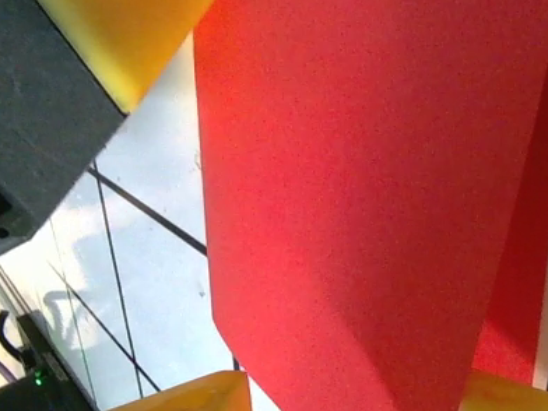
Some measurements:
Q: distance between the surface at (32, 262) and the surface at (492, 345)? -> 40.3 cm
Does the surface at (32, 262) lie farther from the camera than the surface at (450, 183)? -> Yes
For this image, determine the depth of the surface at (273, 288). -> 14.3 cm
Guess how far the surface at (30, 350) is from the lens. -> 51.3 cm
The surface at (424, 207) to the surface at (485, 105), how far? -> 2.2 cm
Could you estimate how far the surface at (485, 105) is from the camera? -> 7.8 cm
